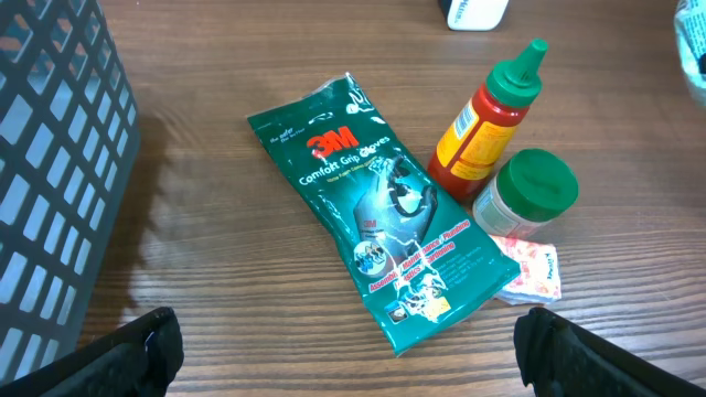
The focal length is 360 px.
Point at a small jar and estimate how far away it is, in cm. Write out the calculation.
Location: (531, 192)
Edges: (489, 233), (562, 160)
Size in the image = √((562 − 489)² + (233 − 160)²) = 103 px
True size ≈ 9.3 cm
Distance = focal length × true size ÷ size in the image = 360 × 9.3 ÷ 103 = 32.5 cm
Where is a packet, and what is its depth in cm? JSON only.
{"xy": [427, 265], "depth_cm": 32.2}
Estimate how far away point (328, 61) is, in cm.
48.1
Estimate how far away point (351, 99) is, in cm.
41.6
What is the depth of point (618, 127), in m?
0.485
